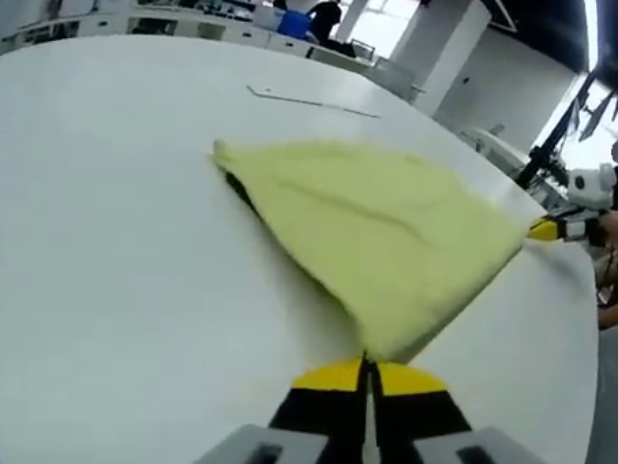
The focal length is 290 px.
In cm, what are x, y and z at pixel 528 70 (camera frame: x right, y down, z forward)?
(336.5, -273.0, 307.4)

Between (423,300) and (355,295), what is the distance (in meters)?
0.047

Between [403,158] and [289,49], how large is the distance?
7.259 ft

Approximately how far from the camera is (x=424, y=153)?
470 mm

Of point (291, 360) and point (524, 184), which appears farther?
point (524, 184)

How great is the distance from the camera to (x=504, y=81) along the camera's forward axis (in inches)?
135.40

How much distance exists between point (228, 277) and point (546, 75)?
17.182 feet

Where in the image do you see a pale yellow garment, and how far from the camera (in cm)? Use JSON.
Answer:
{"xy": [369, 228], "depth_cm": 20.3}

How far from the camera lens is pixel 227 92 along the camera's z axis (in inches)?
14.55

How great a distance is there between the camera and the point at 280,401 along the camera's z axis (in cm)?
10.4

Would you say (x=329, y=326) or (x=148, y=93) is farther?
(x=148, y=93)

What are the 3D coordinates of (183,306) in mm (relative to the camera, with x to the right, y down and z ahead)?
(-61, 34, 124)

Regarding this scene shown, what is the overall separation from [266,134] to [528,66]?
5.150 metres

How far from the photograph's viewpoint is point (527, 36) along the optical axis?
283.4 centimetres

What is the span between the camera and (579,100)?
1.998 feet

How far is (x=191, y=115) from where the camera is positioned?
0.907ft

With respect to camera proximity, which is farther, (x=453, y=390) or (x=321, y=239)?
(x=321, y=239)

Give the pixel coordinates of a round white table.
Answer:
(96, 288)

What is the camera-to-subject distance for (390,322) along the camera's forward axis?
0.144 metres
